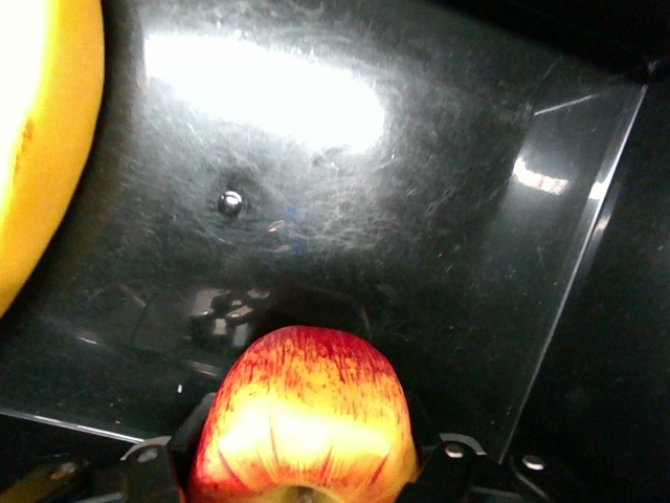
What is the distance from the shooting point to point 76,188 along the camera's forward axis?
0.153 metres

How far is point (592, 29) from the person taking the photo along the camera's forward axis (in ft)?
0.517

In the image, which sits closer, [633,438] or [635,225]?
[633,438]

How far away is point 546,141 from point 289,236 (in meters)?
0.113

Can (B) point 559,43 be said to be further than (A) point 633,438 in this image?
Yes

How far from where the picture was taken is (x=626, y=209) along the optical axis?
162 mm

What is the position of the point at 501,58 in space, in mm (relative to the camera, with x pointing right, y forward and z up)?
(65, 159, 78)

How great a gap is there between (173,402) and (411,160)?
14.0cm

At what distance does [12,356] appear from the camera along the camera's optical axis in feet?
0.524

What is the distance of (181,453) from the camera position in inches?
4.57

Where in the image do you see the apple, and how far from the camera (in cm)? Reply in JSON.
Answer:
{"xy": [304, 414], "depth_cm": 9.8}

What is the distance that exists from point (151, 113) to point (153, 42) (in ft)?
0.083

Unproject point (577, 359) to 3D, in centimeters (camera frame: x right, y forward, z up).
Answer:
(9.7, 16.3, -4.2)

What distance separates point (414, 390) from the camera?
0.580 feet

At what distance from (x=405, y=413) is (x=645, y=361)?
89 millimetres

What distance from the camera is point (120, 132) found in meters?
0.152

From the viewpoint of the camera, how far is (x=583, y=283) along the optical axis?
0.561 feet
